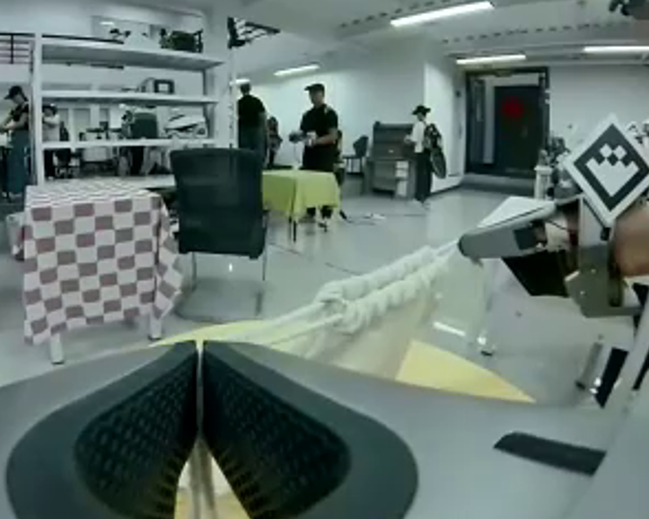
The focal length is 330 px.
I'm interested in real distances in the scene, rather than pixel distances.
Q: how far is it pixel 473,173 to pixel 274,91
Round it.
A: 417cm
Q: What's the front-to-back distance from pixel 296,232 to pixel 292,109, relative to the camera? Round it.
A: 217cm
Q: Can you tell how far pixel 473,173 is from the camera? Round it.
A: 670cm
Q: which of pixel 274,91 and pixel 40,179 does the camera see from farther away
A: pixel 274,91
